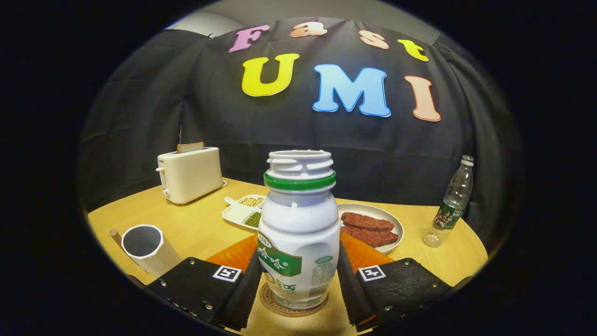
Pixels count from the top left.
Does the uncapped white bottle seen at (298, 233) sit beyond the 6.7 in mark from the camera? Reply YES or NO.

NO.

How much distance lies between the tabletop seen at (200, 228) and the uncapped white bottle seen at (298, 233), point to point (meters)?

Close to 0.316 m.

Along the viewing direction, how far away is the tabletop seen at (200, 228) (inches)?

I'd estimate 10.7 in.

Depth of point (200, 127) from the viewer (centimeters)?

The depth is 80.5 cm.

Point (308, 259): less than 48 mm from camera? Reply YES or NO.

NO.

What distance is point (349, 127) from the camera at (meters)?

Roughly 0.593 m.

